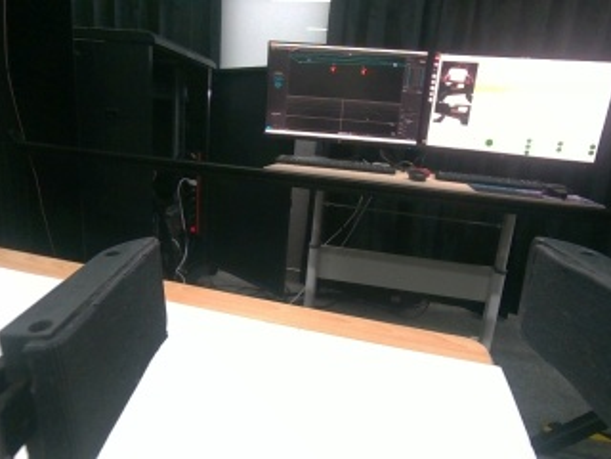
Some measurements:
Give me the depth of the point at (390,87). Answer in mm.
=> about 1654 mm
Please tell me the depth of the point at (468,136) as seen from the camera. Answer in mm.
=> about 1623 mm
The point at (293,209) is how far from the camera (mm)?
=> about 2107 mm
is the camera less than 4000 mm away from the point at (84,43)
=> yes
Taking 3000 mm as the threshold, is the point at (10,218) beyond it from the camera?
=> no
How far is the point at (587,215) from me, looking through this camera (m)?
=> about 1.075 m
